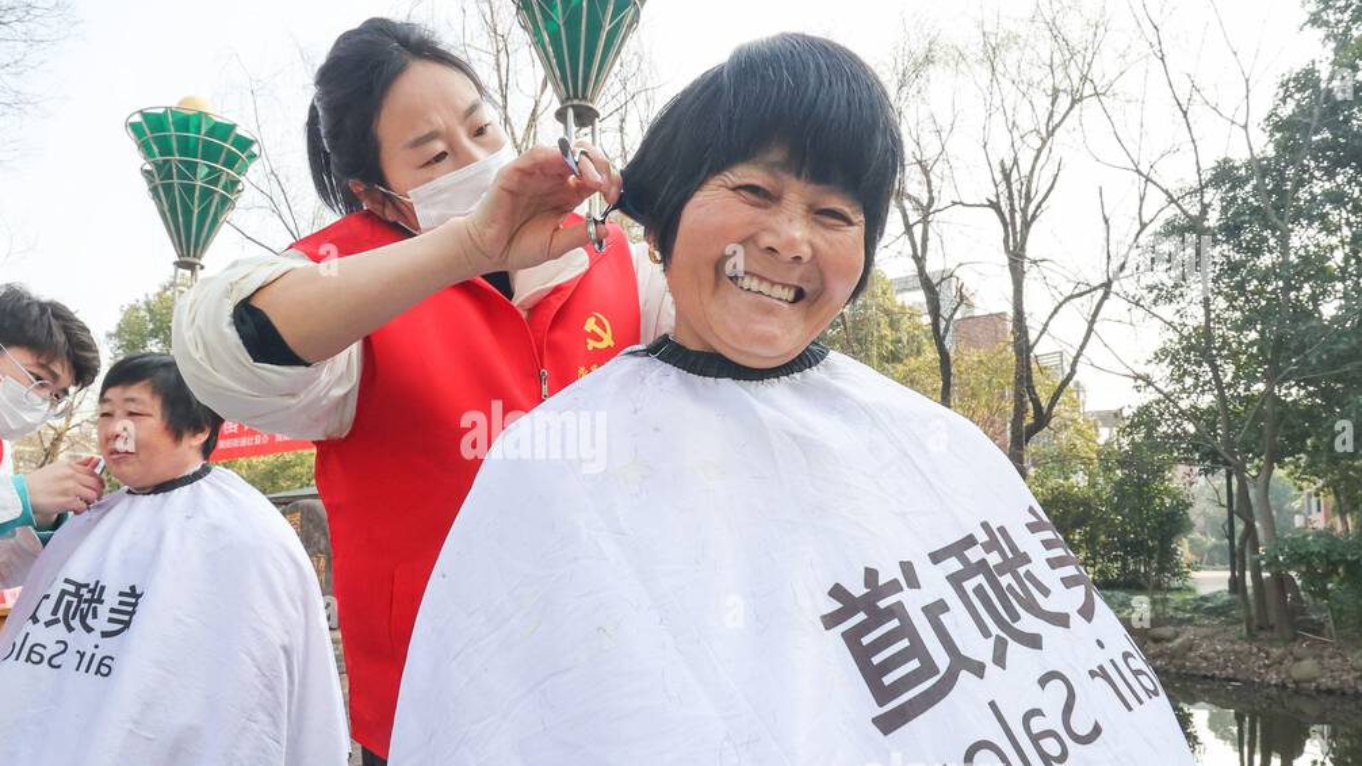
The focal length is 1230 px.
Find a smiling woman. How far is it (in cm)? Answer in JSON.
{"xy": [784, 661], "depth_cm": 96.5}
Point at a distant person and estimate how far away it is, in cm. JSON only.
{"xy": [130, 759], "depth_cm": 162.7}
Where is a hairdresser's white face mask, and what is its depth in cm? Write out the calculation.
Position in the image: (455, 190)
Endpoints: (416, 211), (515, 156)
Size in pixels = sqrt((515 - 416)**2 + (211 - 156)**2) = 113 px
Real size ~ 11.3 cm
Depth = focal length * real size / size in pixels = 1230 * 11.3 / 113 = 123.0 cm
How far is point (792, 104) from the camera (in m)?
1.077
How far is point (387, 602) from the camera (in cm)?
124.3
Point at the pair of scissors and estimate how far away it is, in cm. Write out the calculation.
Position in the image: (592, 202)
Endpoints: (563, 137), (605, 248)
Size in pixels = sqrt((605 - 563)**2 + (248 - 137)**2) = 119 px
Real size ~ 10.9 cm
Depth = focal length * real size / size in pixels = 1230 * 10.9 / 119 = 112.7 cm
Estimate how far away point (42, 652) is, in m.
1.766
